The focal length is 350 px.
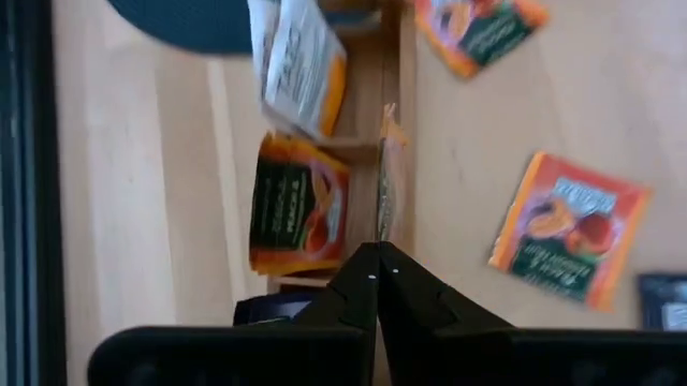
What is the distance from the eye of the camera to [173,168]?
0.27 m

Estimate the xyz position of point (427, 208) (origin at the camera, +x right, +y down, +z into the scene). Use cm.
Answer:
(5.2, 0.8, 22.3)

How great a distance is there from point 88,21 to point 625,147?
423 mm

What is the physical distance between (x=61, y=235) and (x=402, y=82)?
292 millimetres

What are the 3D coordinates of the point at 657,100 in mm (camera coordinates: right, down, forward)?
(183, -57, 203)

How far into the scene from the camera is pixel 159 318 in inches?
9.94

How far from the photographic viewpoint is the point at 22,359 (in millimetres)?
248

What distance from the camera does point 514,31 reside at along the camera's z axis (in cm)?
22.3

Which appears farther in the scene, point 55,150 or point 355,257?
point 55,150

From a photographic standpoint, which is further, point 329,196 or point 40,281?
point 40,281

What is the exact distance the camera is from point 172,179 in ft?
0.87

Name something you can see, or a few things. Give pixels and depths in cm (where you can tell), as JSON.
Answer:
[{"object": "red-orange tea sachet", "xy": [383, 176]}, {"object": "wooden tray", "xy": [408, 75], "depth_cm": 18.9}]

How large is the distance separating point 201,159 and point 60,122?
0.471 ft

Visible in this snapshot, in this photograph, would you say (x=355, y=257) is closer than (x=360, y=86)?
Yes

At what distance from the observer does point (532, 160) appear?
21.1 centimetres

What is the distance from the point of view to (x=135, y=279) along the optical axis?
260 millimetres

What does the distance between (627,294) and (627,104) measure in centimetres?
11.2

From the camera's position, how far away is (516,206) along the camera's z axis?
209 mm
